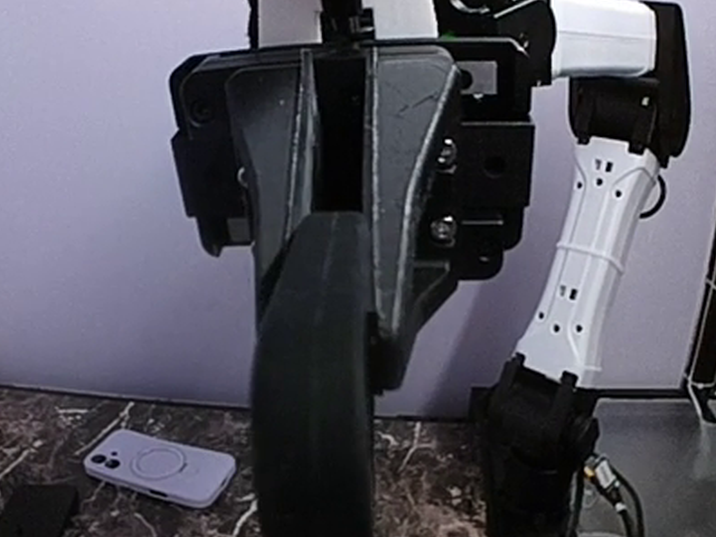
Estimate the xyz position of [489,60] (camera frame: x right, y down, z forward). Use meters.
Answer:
(0.036, -0.057, 0.163)

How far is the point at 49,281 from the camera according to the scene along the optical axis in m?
0.752

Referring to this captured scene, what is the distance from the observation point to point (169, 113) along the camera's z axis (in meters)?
0.665

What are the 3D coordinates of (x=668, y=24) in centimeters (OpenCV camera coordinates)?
(22.9, -18.1, 39.6)

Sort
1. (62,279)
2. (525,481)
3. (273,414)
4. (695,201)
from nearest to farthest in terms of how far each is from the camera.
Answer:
1. (273,414)
2. (525,481)
3. (695,201)
4. (62,279)

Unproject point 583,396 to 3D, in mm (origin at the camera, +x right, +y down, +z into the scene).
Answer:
(176, 97, 454)

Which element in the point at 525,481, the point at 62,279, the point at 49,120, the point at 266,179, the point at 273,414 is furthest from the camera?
the point at 62,279

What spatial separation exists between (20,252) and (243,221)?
0.692 meters

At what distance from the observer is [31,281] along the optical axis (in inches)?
29.77

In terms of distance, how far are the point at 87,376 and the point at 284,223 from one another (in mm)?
785

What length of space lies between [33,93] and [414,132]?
703 millimetres

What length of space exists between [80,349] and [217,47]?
44.1 centimetres

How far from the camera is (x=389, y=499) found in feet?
1.811

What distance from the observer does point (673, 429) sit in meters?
0.638

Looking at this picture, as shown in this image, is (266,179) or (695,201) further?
(695,201)

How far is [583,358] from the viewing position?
1.473ft

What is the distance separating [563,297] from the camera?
466 mm

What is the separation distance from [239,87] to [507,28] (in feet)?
0.504

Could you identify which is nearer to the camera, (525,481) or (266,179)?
(266,179)

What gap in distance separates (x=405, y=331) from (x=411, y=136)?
4.4 centimetres

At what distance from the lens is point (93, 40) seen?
0.644 meters

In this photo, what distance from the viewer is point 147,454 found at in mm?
590

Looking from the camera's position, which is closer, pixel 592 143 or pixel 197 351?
pixel 592 143
